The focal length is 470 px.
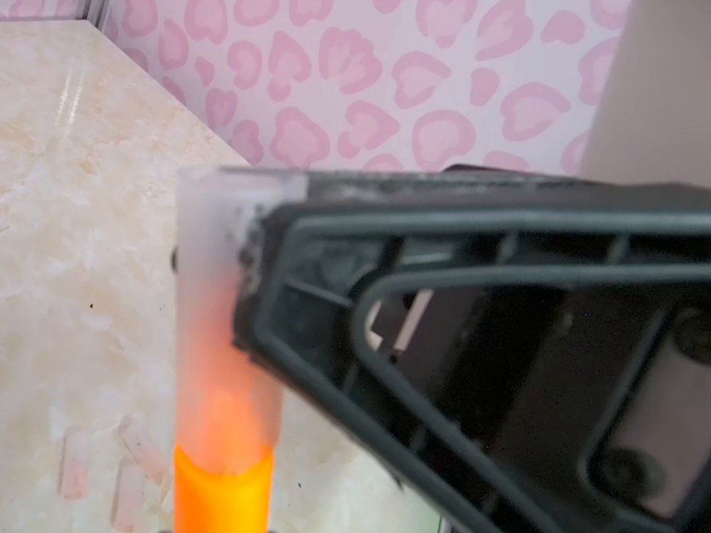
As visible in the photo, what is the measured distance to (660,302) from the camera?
85 millimetres

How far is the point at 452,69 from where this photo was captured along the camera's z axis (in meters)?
0.622

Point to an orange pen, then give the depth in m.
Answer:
[220, 527], 0.063 m

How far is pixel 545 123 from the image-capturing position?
0.623 m

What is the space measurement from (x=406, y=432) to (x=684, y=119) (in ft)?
0.276

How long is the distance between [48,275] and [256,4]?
0.468 m

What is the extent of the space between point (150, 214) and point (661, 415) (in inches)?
17.82

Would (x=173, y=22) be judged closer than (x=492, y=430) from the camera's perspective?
No

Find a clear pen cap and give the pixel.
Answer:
[223,307]

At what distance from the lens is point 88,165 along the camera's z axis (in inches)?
17.36

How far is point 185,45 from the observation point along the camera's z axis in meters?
0.678

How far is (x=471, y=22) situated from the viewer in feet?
1.970

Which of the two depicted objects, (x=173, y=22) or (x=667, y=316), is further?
(x=173, y=22)

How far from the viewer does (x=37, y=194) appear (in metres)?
0.372

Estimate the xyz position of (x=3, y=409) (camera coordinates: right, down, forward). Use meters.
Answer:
(-0.219, 0.084, 0.247)

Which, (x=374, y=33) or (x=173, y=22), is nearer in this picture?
(x=374, y=33)

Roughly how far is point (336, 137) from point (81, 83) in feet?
1.121

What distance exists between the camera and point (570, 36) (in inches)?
23.22

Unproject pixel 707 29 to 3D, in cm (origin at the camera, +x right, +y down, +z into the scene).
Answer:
(6.0, -4.0, 11.1)
